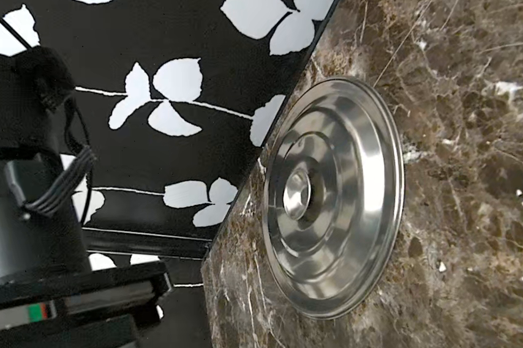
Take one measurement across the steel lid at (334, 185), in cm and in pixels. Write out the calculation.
Actual size ≈ 25.3 cm
Endpoints: (322, 317), (344, 79)
Apparent size = √((344 − 322)² + (317 − 79)²) = 239 px
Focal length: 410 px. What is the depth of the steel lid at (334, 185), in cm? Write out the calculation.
Depth = focal length × actual size / apparent size = 410 × 25.3 / 239 = 43.4 cm
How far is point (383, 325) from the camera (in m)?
0.38
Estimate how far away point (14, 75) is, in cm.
18.4
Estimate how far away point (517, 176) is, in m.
0.28
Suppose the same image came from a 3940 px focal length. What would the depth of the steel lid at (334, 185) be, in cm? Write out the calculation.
Depth = focal length × actual size / apparent size = 3940 × 25.3 / 239 = 417.1 cm
